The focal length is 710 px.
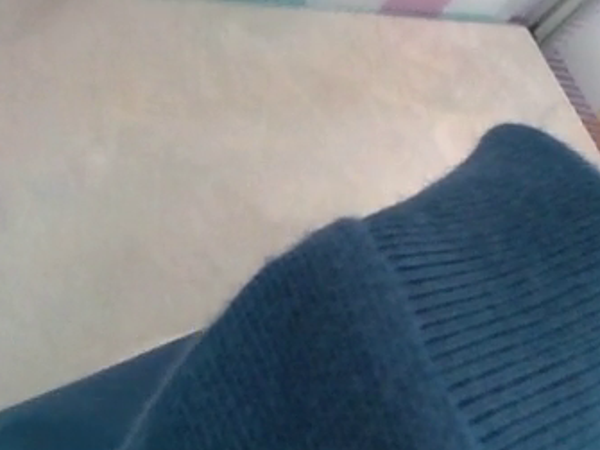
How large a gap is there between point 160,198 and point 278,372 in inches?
14.14

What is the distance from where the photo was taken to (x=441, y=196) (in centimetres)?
6.9

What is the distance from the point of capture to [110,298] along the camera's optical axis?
364 mm

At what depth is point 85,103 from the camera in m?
0.416

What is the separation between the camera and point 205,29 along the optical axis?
0.494m

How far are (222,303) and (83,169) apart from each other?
103 mm

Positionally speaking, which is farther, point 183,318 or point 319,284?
point 183,318

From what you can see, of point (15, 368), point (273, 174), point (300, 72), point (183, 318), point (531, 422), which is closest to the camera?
point (531, 422)

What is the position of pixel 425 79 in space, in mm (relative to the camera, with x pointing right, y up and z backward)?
(108, 124, -599)

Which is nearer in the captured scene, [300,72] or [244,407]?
[244,407]

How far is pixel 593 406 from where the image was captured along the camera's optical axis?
0.058 meters

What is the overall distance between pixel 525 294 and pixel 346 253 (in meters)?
0.016

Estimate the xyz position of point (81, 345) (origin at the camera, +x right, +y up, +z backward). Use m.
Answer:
(-0.103, -0.057, -0.346)

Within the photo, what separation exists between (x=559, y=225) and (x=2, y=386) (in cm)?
30.6

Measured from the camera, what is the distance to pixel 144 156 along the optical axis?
1.371ft

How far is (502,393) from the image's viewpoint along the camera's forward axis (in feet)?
0.181

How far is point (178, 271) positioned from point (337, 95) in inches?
8.18

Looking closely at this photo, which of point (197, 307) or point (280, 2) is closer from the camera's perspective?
point (197, 307)

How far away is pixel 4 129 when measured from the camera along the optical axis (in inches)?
15.11

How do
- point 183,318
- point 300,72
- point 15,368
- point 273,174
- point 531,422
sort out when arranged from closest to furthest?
point 531,422 < point 15,368 < point 183,318 < point 273,174 < point 300,72

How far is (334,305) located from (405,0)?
624 mm

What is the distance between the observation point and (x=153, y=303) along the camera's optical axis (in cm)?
37.4

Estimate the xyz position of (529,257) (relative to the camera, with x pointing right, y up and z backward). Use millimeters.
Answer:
(21, -3, -63)
